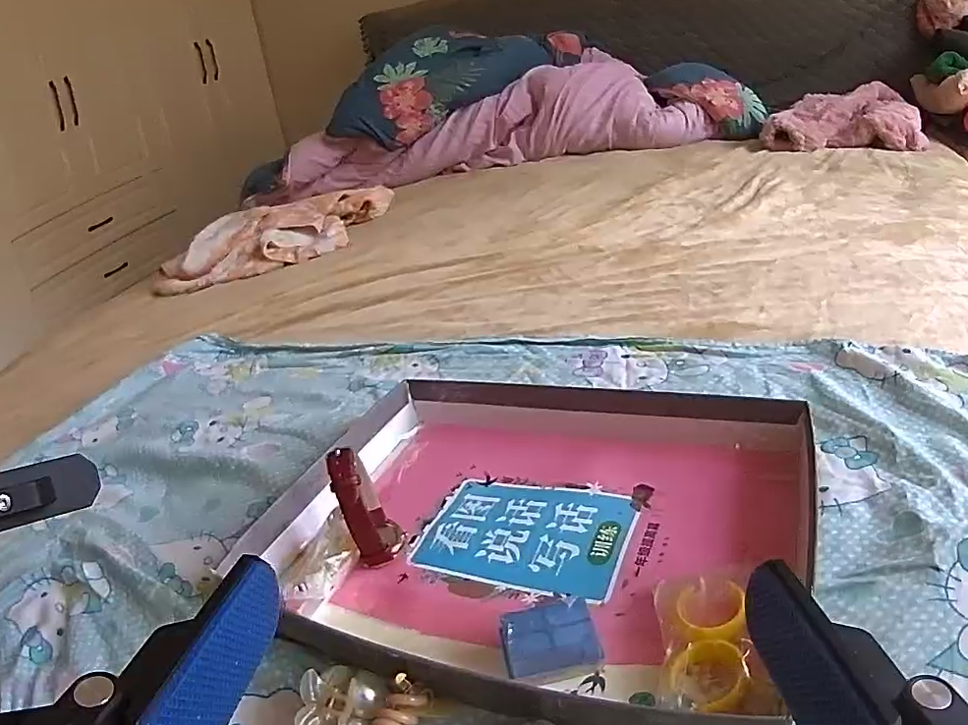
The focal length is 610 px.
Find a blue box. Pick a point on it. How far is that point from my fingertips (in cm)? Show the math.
Where the fingertips would meet: pixel (516, 567), depth ≈ 12.9 cm
Blue box: pixel (552, 640), depth ≈ 25.0 cm
Ahead = object depth − fingertip depth = 25.0 − 12.9 = 12.1 cm
Right of the fingertips ≈ 1.7 cm
Down from the fingertips ≈ 6.8 cm
Straight-line distance = √(ahead² + right² + down²) = √(12.1² + 1.7² + 6.8²) = 14.0 cm
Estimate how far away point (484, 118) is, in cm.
146.1
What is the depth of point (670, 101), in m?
1.404
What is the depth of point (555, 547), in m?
0.330
